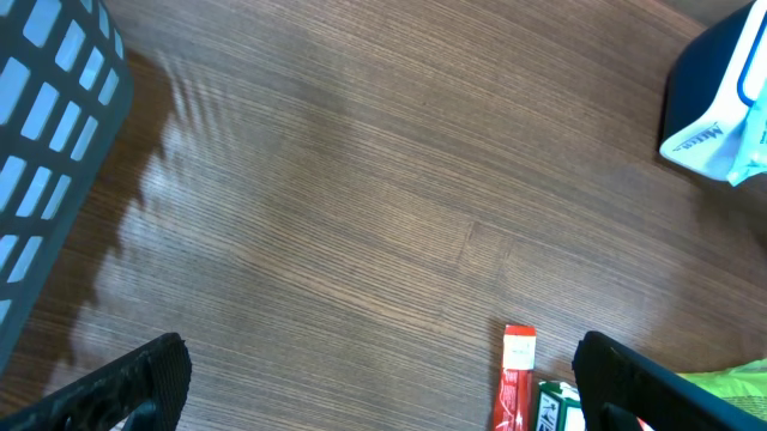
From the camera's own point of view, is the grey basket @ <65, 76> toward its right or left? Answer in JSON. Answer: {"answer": "left"}
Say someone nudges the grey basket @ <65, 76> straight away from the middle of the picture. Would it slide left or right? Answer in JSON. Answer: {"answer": "left"}
